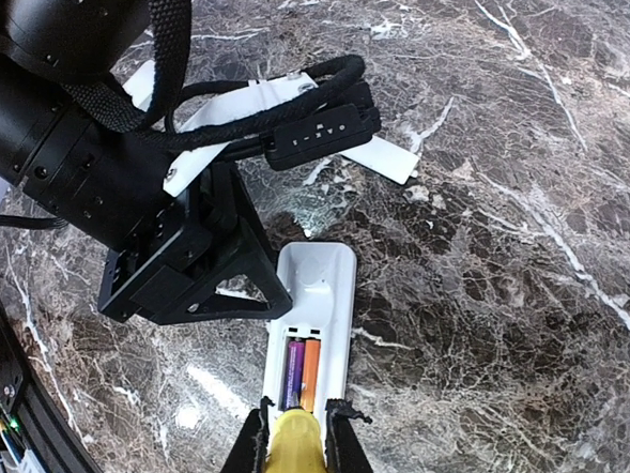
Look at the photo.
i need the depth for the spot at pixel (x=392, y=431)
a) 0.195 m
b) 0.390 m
a
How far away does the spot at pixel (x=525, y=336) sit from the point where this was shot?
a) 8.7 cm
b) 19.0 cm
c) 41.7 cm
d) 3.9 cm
b
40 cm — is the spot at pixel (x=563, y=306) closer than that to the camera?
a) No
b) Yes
b
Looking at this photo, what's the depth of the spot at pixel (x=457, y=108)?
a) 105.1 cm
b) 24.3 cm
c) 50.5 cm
b
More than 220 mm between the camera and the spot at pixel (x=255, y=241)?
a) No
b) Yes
a
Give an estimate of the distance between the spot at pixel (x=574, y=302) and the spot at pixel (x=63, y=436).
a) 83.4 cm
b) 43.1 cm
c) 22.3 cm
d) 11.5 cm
b
